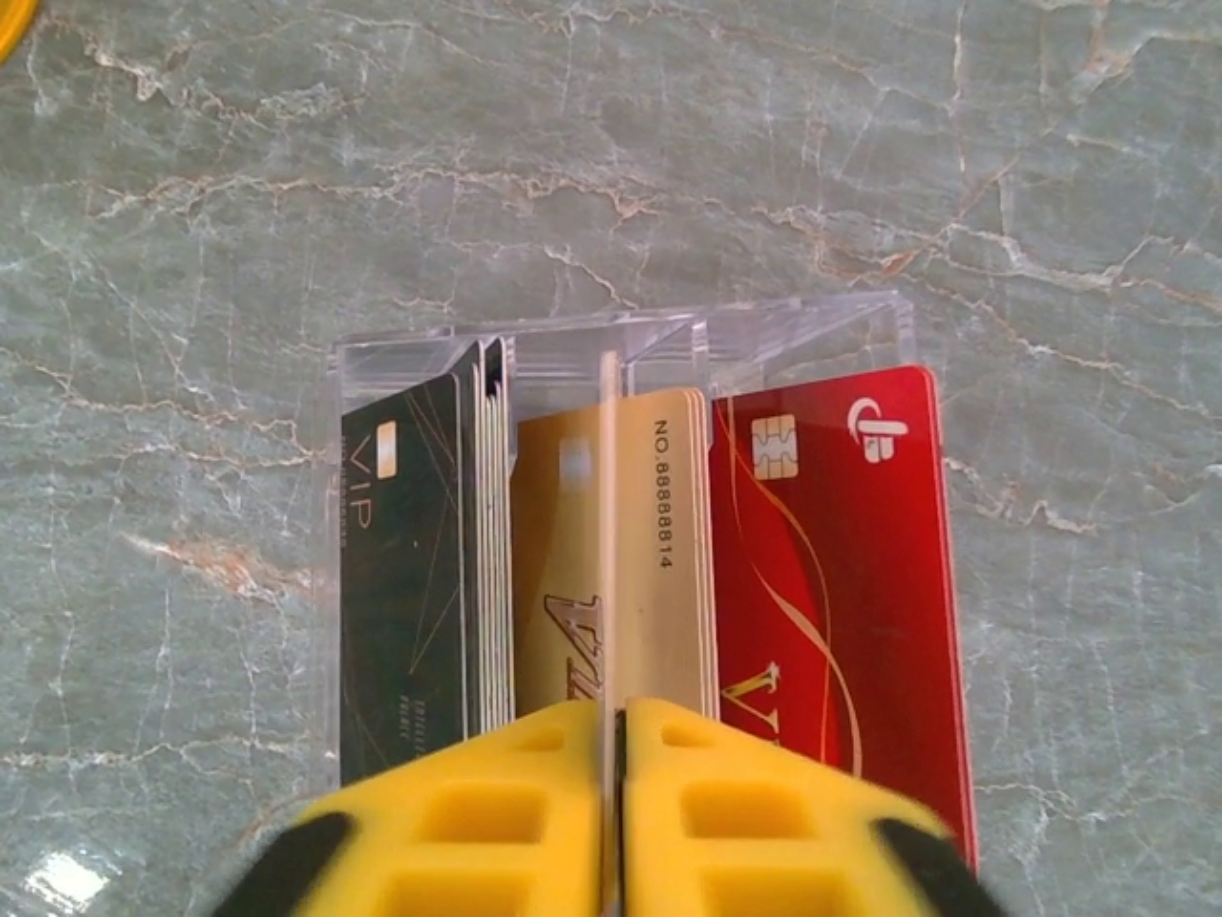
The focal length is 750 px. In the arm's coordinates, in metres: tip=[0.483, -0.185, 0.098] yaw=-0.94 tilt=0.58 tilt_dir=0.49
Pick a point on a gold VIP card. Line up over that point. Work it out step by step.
Gold VIP card: at (663, 612)
Going straight down, the gripper lands at: (594, 684)
Error right in the image ~ 0.011 m
Error up in the image ~ 0.013 m
Image right, in the arm's axes = (cos(yaw), sin(yaw)) = (cos(-0.94), sin(-0.94)) = (0.590, -0.808)
Image up, in the arm's axes = (-sin(yaw), cos(yaw)) = (0.808, 0.590)
Move = error right * image right + error up * image up = 0.011 * (0.590, -0.808) + 0.013 * (0.808, 0.590) = (0.017, -0.001) m
New position = tip + move = (0.483, -0.185) + (0.017, -0.001) = (0.500, -0.186) m
Distance to move = sqrt(0.017**2 + (-0.001)**2) = 0.017 m
Lined up to begin with (within 0.02 m)? 0.017 < 0.02, so yes
